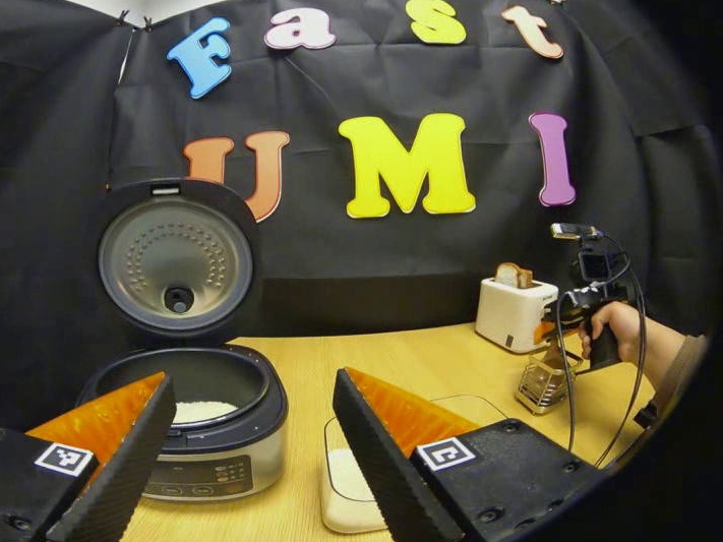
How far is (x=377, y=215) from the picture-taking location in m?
0.78

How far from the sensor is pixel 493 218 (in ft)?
2.54

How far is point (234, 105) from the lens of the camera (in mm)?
739

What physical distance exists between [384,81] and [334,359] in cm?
77.4

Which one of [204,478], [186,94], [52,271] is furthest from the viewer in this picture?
[186,94]

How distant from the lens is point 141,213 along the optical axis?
0.928 ft

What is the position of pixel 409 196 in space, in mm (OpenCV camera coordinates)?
(124, -199, 771)

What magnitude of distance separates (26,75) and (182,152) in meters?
0.59

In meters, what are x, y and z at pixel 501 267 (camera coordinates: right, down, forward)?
(0.335, 0.000, 0.712)

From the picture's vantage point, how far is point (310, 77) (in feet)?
2.36

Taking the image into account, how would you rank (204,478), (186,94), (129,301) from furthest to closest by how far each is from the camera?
1. (186,94)
2. (129,301)
3. (204,478)

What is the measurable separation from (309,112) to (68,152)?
71.4 centimetres

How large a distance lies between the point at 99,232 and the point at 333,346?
59.2 cm

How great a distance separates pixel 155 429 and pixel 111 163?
100.7cm

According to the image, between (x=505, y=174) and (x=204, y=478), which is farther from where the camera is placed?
(x=505, y=174)

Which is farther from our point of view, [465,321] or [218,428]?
[465,321]

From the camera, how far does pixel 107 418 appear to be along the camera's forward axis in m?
0.08

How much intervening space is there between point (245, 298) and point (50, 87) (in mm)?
932

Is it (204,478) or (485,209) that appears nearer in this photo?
(204,478)

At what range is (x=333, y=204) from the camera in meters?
0.78

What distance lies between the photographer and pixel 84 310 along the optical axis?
66.6 centimetres

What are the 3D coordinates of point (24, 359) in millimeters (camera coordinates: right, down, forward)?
(-835, 315, 468)

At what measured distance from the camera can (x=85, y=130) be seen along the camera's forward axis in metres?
0.60
